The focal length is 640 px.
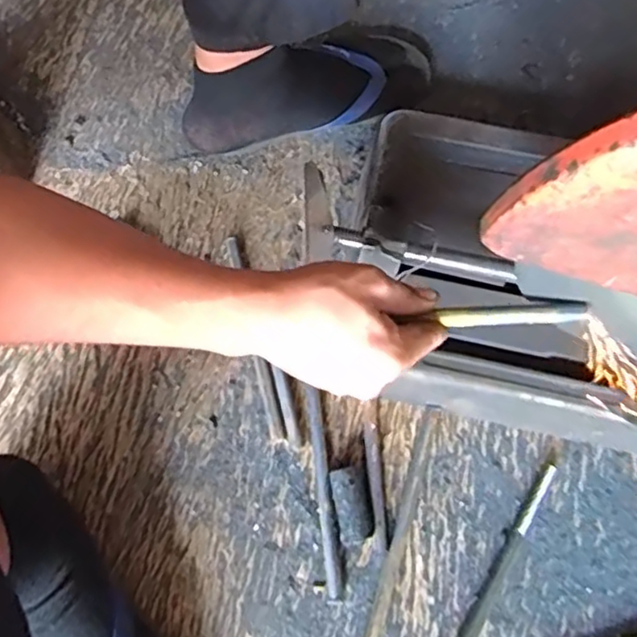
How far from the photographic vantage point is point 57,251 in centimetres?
28.9

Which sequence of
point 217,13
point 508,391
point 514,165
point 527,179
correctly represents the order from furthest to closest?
point 514,165
point 508,391
point 217,13
point 527,179

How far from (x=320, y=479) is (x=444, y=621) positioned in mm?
139

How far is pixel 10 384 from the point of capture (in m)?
0.570

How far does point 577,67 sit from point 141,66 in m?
0.484

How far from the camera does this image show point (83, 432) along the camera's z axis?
563 mm

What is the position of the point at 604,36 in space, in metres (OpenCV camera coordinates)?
(0.321, -0.318, 0.716)

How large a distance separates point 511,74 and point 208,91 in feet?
1.161

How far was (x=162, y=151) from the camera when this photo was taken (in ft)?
2.126

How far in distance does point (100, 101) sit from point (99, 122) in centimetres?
2.5

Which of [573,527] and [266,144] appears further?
[266,144]

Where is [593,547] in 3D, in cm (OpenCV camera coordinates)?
(22.1, 18.2, 56.9)

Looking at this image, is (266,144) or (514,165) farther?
(266,144)

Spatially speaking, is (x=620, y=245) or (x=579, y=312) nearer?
(x=620, y=245)

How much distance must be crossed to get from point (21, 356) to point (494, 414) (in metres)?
0.422

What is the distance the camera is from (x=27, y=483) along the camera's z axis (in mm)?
489

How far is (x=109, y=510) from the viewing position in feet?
1.791

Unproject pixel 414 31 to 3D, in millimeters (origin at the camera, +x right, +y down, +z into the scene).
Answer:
(110, -330, 714)

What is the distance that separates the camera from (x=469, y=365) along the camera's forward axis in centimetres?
53.0

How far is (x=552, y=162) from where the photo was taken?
27.8cm

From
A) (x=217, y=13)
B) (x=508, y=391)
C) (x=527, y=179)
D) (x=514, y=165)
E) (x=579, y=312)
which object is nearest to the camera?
(x=527, y=179)

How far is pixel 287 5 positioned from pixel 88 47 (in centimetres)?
31.7

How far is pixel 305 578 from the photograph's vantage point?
0.542 m
